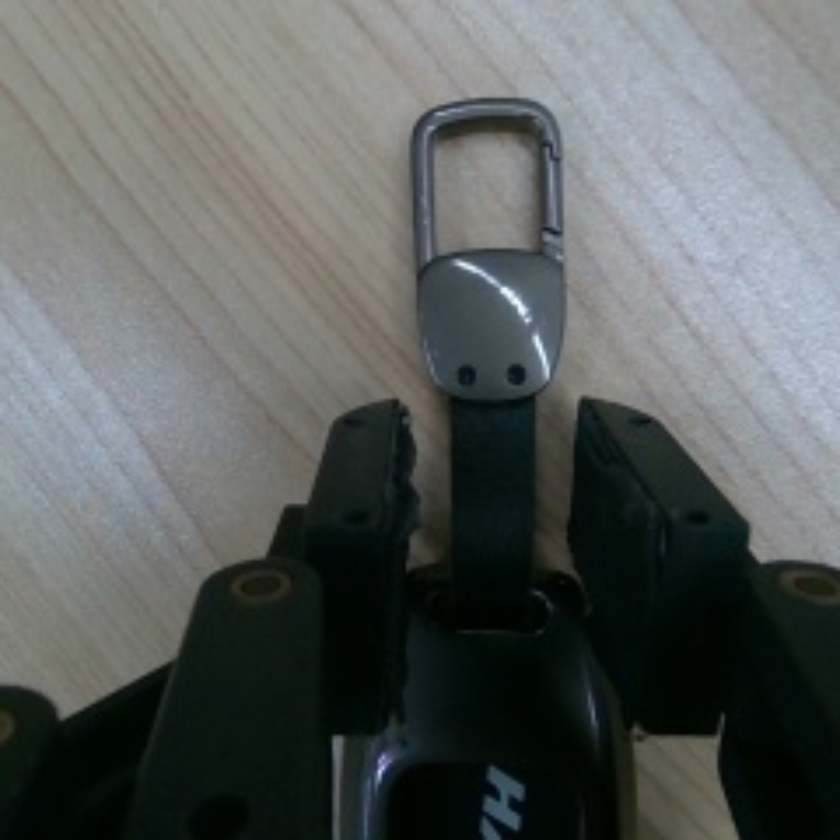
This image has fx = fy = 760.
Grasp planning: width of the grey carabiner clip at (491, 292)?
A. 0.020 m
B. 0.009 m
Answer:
A
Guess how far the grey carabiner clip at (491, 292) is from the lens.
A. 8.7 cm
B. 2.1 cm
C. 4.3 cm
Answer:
A
